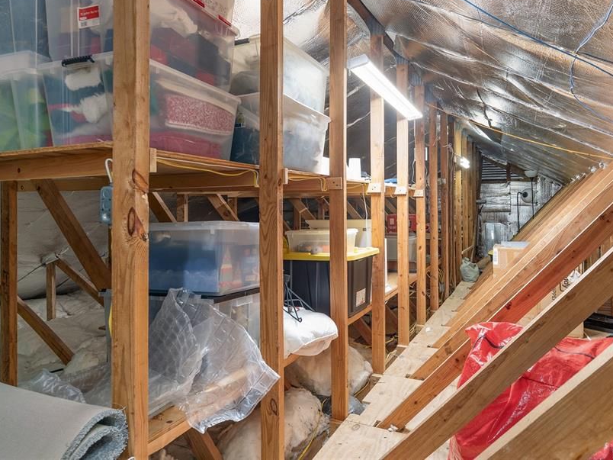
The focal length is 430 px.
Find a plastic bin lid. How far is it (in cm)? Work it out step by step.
Pixel: (285, 107)
Opposite edges: (242, 104), (331, 120)
Apparent size = √((331 − 242)² + (120 − 104)²) = 90 px
Real size ≈ 40.7 cm
Distance = focal length × real size / apparent size = 430 × 40.7 / 90 = 194.5 cm
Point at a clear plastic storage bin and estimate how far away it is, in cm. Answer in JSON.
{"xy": [168, 18], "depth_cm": 142.0}
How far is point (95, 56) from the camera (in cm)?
127.2
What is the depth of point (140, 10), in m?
1.209
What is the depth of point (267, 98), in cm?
169.1
